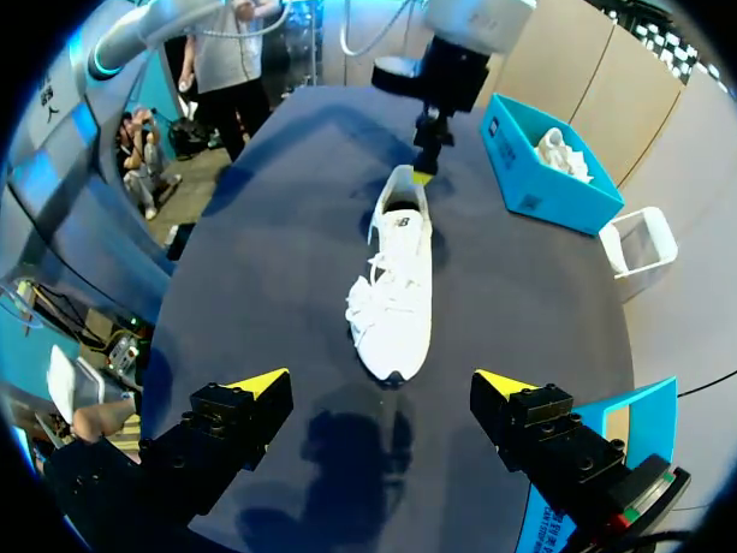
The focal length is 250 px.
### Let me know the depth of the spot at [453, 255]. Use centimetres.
Around 41.0 centimetres.

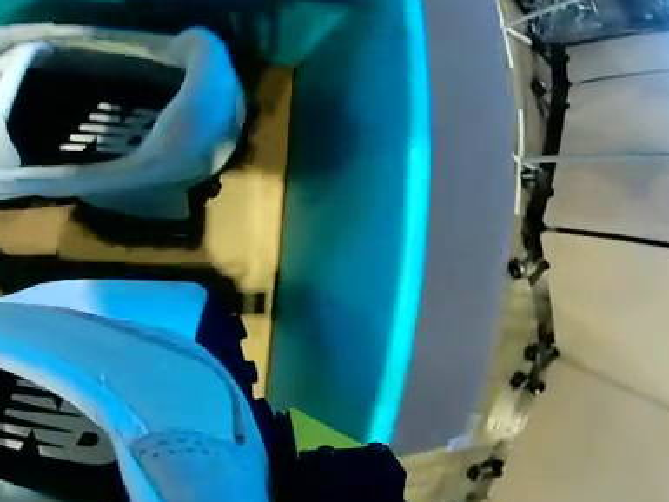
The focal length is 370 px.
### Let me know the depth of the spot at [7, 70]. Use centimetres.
Around 8.4 centimetres.

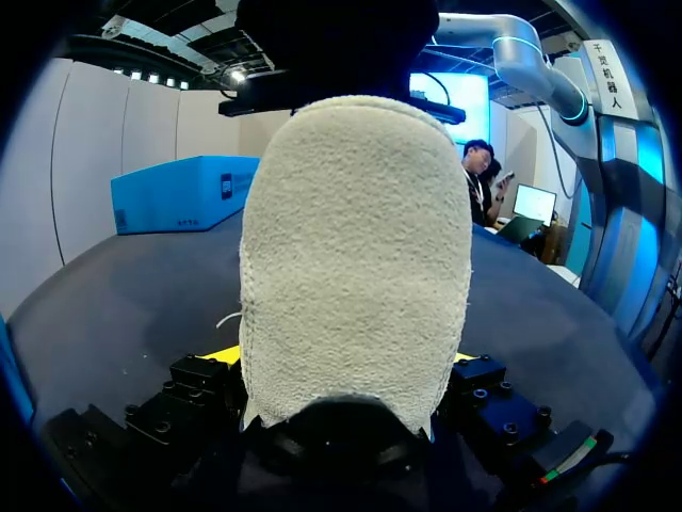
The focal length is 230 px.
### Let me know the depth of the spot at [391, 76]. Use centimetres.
Around 7.9 centimetres.

